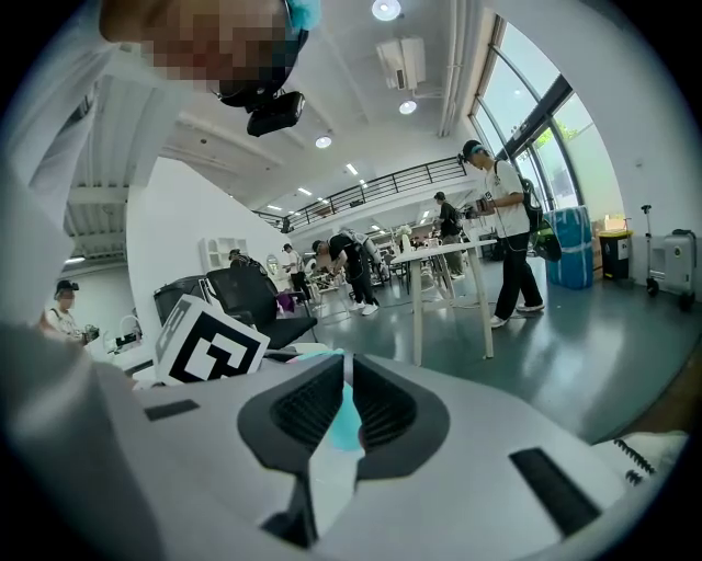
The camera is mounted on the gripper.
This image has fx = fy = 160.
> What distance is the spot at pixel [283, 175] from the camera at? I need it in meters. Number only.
6.02
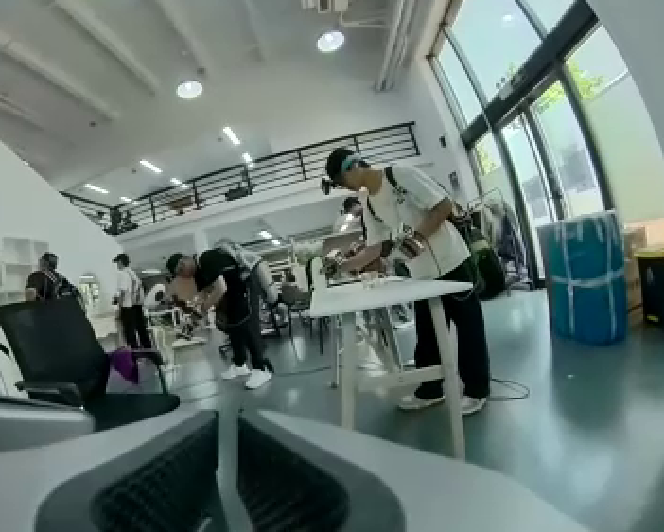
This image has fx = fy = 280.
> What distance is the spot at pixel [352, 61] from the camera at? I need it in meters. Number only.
5.65
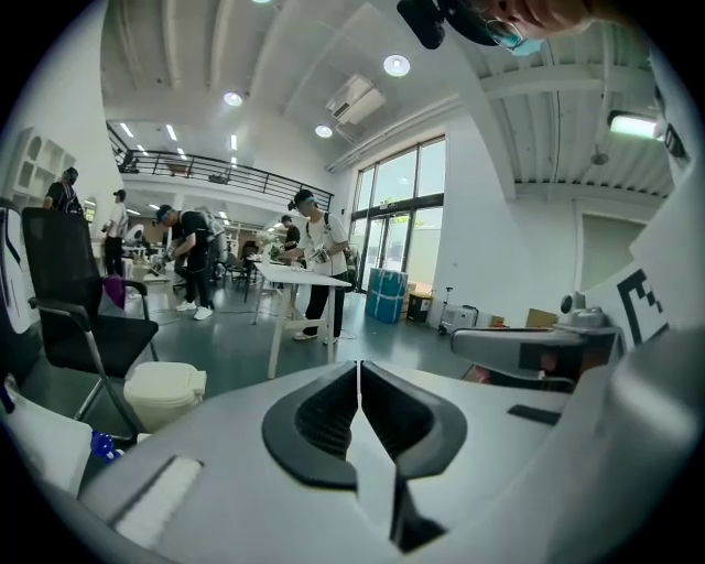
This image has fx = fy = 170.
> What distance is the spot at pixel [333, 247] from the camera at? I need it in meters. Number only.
1.54
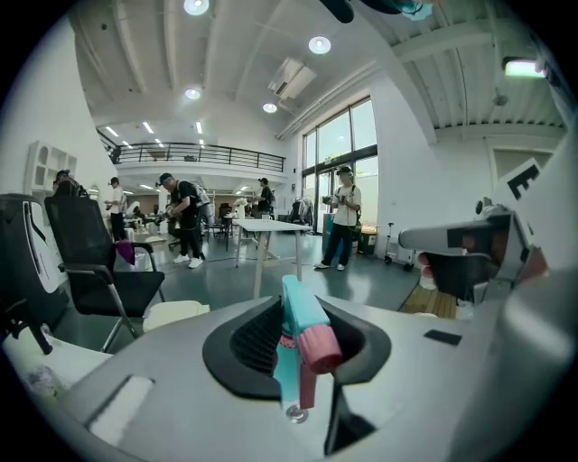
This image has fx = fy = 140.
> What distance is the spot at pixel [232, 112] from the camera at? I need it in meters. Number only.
4.37
